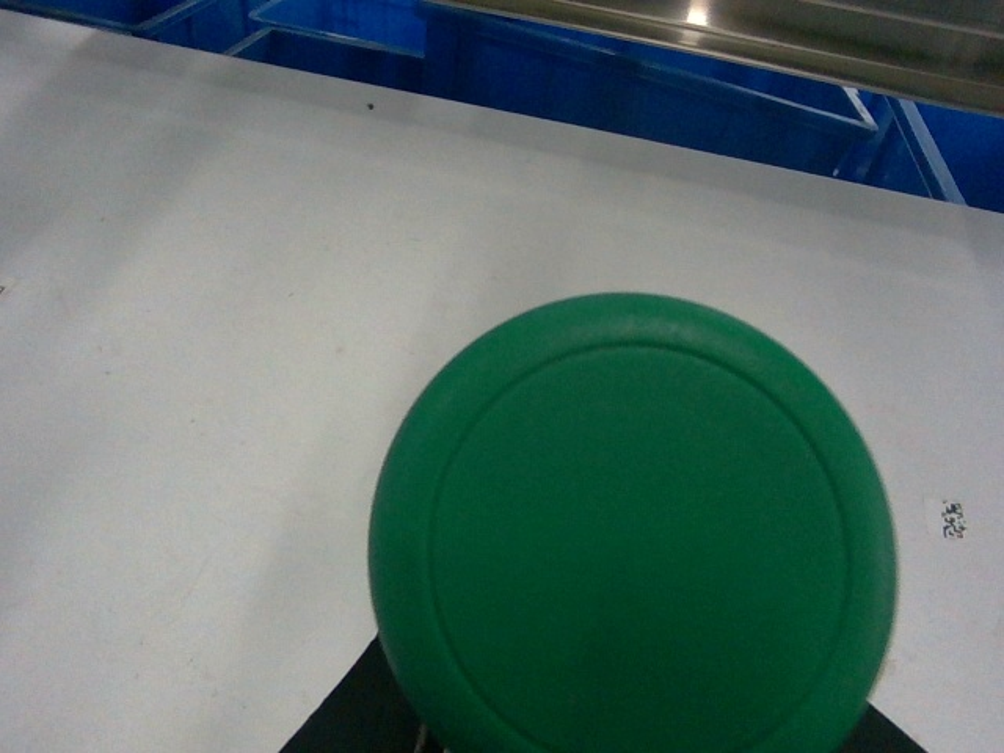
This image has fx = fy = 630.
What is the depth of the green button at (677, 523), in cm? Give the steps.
Actual size ≈ 5.8 cm
Endpoints: (371, 523), (891, 523)
Apparent size = 891 - 371 = 520 px
Distance = focal length * actual size / apparent size = 630 * 5.8 / 520 = 7.0 cm
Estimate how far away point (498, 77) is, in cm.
67.5
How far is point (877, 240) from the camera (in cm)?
38.9
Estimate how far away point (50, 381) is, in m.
0.280
